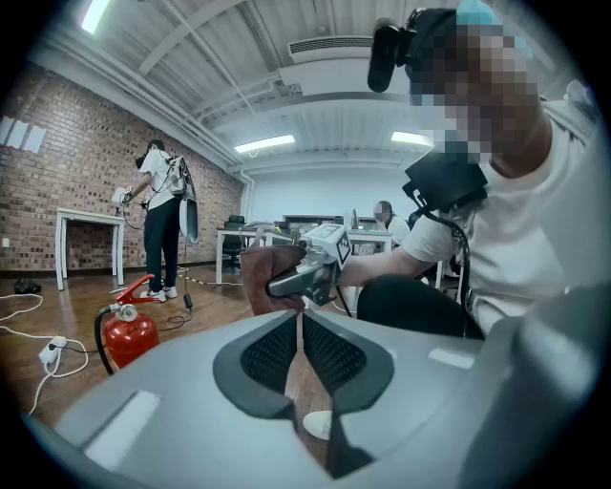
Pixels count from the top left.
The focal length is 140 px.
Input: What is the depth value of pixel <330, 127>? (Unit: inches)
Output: 83.9in, roughly.
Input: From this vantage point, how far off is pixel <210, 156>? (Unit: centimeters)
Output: Maybe 231.9cm.
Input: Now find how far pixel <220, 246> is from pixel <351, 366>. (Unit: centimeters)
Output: My estimate is 173.8cm.
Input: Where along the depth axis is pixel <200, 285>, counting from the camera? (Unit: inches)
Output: I'd estimate 55.5in.
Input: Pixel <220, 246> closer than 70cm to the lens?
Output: No
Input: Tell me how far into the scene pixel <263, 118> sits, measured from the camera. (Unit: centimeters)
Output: 191.8cm.
